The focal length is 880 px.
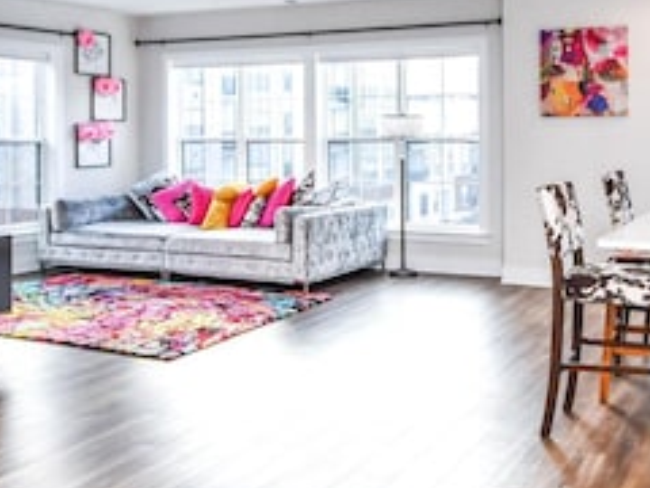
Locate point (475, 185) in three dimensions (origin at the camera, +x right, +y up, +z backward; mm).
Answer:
(1400, 540, -7932)

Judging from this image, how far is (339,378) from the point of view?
187 inches

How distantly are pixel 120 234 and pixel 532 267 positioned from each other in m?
3.69

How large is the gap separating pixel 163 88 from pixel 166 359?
4.83 meters

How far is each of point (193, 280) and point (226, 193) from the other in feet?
3.03

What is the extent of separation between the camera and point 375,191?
8483mm

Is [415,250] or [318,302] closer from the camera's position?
[318,302]

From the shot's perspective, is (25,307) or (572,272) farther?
(25,307)

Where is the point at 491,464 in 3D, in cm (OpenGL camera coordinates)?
(66, -86, -340)

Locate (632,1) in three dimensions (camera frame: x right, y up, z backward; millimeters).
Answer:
(2459, 1942, -6636)

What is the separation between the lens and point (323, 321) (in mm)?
6231

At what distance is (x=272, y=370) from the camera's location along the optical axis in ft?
16.3

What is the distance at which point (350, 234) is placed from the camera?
7794mm

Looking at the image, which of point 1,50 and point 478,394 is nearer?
point 478,394

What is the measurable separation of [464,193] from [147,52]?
12.5ft

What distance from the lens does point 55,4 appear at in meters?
8.65

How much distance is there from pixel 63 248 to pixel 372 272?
2856 millimetres

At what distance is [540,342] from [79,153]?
543cm

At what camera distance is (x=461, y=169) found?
7.99 meters

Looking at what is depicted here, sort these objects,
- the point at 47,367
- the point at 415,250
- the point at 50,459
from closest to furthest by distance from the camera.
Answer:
the point at 50,459 < the point at 47,367 < the point at 415,250

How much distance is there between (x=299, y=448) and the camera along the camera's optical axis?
3.70 metres

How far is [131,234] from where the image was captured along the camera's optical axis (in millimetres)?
8174

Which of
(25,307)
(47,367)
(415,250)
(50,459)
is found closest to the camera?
(50,459)
